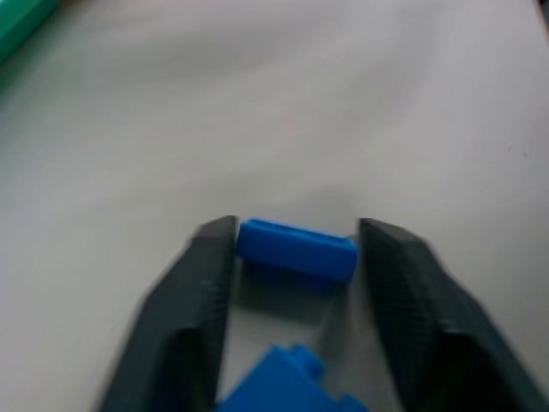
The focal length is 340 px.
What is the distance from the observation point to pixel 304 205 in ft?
0.356

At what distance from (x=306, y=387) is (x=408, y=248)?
3.8cm

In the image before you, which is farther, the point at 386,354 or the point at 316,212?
the point at 316,212

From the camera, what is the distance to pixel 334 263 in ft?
0.299

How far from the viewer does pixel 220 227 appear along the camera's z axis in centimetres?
9.3

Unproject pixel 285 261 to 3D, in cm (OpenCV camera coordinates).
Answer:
(0.3, 1.5, 9.2)

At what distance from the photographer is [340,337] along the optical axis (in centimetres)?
9.1

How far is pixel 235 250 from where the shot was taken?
96mm

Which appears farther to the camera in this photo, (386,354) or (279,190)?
(279,190)

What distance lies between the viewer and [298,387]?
7.0 centimetres

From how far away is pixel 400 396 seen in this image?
0.072 meters

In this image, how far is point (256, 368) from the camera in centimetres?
7.4

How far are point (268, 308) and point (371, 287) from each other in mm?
30

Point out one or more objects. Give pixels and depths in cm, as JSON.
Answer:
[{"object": "small blue block", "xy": [296, 249], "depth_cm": 9.1}]

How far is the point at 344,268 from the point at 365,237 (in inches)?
0.50

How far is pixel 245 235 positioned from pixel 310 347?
0.035m

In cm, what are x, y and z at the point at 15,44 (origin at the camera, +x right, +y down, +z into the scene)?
(-12.9, -8.2, 16.7)
